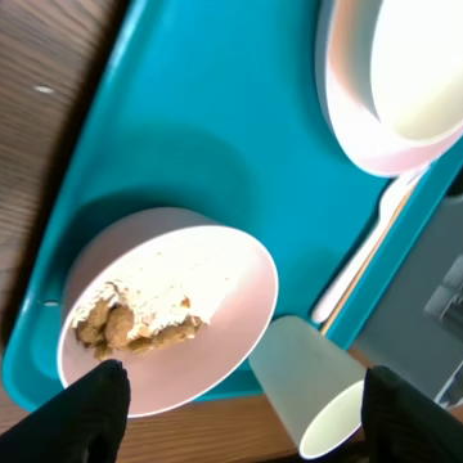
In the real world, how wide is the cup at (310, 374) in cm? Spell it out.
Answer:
seven centimetres
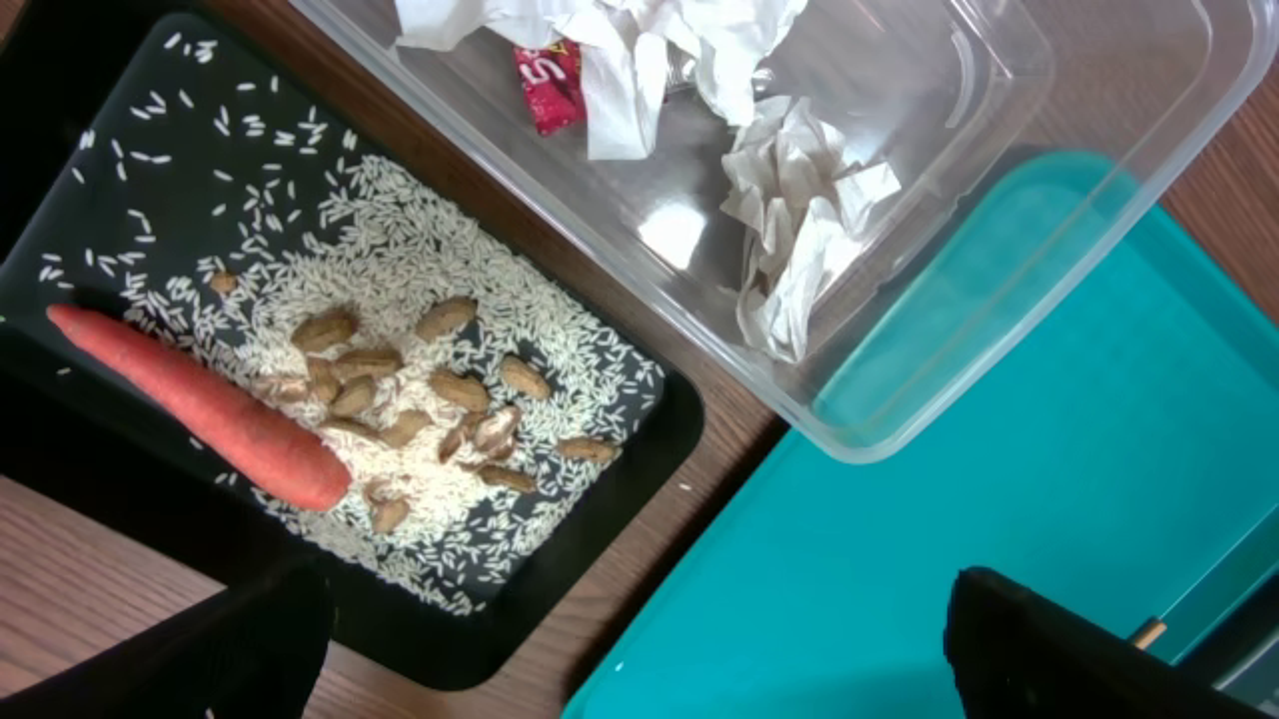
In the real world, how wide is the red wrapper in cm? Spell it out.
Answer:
two centimetres
